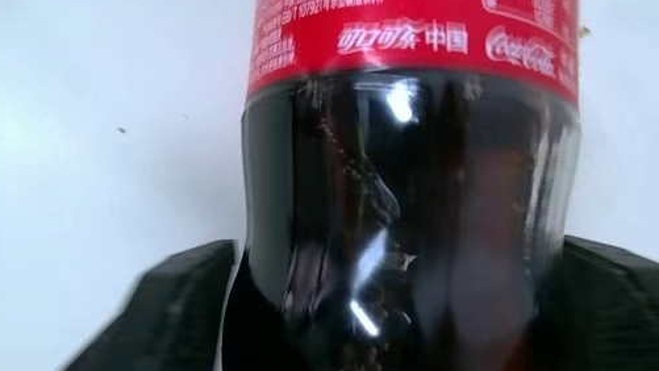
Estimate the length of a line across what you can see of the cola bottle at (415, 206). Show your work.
Real size ≈ 5.4 cm
Edges: (247, 206), (566, 206)
Apparent size = 566 − 247 = 319 px
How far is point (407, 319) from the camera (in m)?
0.072
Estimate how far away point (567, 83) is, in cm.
8.6
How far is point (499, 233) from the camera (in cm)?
7.6
